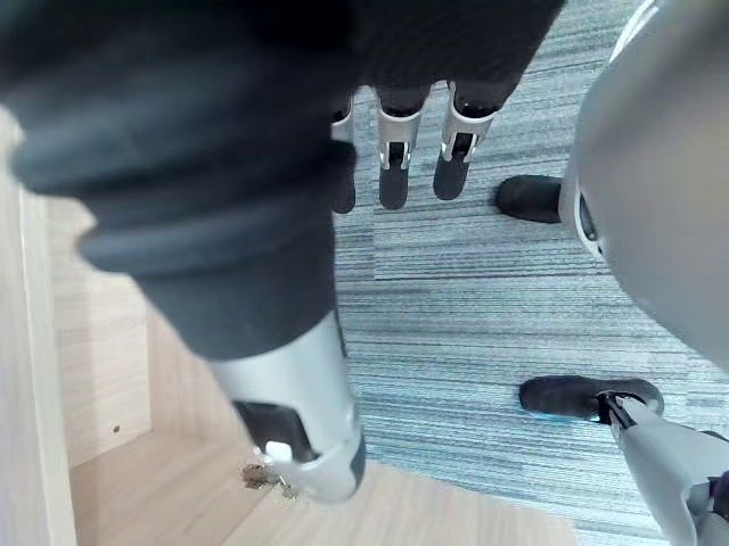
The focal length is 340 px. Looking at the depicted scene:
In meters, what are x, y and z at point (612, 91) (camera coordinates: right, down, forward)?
(0.107, -0.080, 0.141)

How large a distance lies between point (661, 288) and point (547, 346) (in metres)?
0.465

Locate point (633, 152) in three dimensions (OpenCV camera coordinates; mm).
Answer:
(109, -52, 134)

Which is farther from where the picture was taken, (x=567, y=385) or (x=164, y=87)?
(x=567, y=385)

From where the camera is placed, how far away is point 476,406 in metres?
0.596

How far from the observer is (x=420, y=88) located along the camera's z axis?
0.388 feet

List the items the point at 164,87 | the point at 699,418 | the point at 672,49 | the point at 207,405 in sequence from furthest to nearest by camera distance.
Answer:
the point at 207,405
the point at 699,418
the point at 672,49
the point at 164,87

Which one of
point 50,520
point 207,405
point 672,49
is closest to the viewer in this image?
point 672,49

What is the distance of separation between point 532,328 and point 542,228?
161 millimetres

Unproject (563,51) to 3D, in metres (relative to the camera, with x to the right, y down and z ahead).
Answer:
(0.318, -0.355, 0.519)

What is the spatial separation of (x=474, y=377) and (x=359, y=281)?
0.862 feet

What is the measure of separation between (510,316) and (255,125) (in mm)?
598

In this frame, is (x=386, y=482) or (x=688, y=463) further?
(x=386, y=482)

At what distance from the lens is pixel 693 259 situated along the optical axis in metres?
0.123

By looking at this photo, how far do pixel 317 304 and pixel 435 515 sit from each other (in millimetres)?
559

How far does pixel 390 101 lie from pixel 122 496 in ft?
2.015

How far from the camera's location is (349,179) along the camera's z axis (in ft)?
0.199

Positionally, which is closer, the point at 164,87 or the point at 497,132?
the point at 164,87

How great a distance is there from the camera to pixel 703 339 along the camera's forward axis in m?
0.135

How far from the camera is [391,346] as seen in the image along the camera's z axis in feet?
2.086

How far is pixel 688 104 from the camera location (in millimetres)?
110

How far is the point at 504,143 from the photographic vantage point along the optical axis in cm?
55.5

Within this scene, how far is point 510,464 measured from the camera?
23.01 inches
